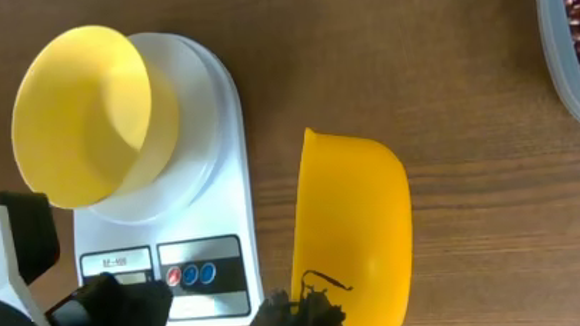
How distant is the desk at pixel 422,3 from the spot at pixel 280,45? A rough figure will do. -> 11cm
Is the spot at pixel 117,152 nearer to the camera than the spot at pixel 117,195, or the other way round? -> the spot at pixel 117,195
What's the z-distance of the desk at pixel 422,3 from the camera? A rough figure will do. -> 31cm
